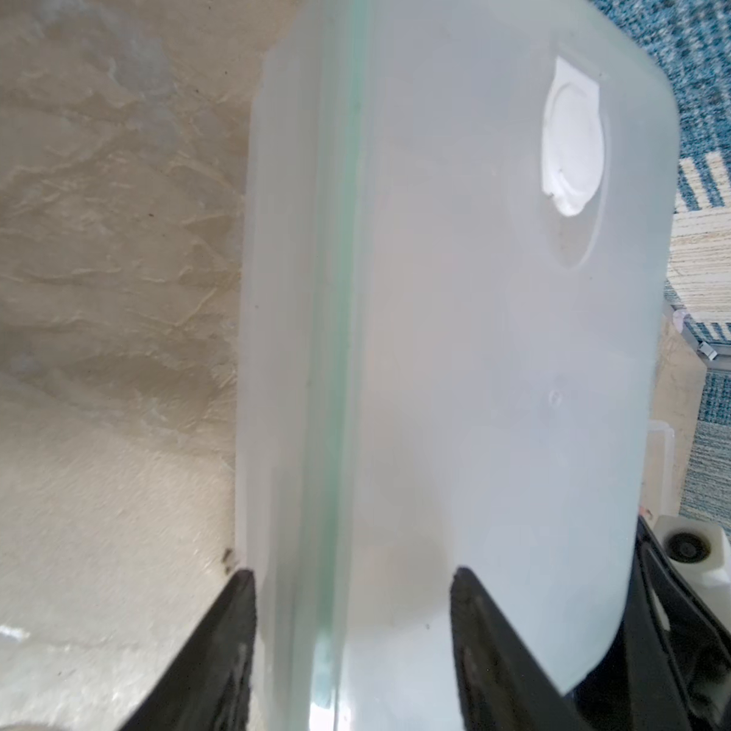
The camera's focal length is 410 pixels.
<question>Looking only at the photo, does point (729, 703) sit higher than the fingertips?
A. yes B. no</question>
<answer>B. no</answer>
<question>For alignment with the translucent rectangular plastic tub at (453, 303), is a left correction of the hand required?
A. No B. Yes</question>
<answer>A. No</answer>
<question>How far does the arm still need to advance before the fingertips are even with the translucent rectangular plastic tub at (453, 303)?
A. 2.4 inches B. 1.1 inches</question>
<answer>B. 1.1 inches</answer>
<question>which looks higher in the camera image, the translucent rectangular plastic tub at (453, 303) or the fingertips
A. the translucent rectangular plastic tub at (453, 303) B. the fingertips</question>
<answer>A. the translucent rectangular plastic tub at (453, 303)</answer>
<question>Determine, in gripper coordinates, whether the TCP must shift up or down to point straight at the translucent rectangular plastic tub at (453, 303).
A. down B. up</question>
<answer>B. up</answer>
